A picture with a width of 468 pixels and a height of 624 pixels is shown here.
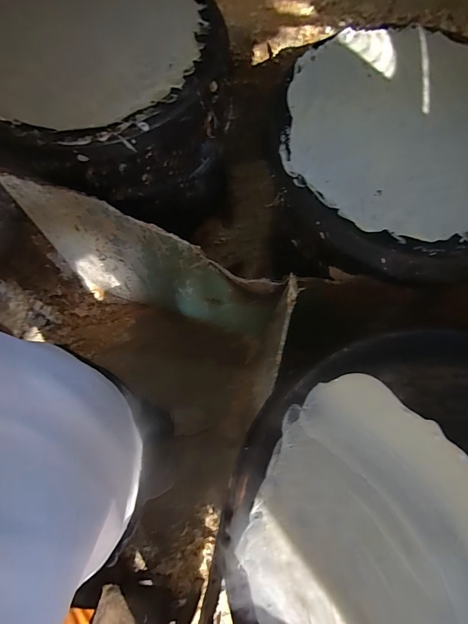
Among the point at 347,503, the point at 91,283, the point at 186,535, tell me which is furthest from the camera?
the point at 91,283

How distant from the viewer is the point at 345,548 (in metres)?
0.444

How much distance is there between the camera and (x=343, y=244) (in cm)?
65.8

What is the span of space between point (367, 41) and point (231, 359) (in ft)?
3.201

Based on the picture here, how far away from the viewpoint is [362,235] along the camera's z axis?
60.8 centimetres

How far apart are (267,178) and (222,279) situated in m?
0.577

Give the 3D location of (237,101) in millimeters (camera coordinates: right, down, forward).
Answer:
(20, -664, 1126)

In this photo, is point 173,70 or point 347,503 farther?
point 173,70

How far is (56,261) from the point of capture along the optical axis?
3.951 ft

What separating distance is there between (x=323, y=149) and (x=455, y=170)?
0.255 meters

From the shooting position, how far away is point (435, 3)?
0.875m

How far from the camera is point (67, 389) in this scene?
32.2cm

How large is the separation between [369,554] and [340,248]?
0.518m

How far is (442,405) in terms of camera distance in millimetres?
500

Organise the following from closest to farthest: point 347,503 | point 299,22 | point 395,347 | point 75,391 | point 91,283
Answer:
point 75,391, point 347,503, point 395,347, point 299,22, point 91,283

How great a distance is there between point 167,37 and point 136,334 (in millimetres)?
900

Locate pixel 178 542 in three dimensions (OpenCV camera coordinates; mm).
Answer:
(-175, 752, 1086)

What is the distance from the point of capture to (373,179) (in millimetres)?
642

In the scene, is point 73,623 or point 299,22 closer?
point 73,623

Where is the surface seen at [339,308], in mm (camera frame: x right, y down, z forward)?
(260, -5, 813)

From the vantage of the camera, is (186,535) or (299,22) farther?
(186,535)

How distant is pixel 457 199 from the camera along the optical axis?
62.2cm

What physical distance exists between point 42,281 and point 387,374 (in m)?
1.218
